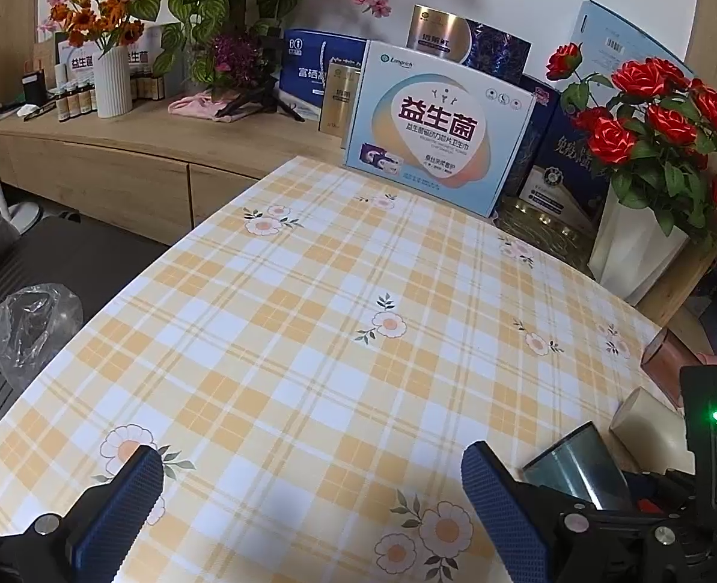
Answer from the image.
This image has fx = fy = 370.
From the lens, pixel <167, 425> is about 8.2 inches away.
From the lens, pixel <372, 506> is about 8.0 inches away.
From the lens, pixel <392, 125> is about 22.6 inches away.
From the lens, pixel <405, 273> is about 15.2 inches away.
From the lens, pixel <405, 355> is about 11.9 inches away.
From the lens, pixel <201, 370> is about 9.6 inches away.
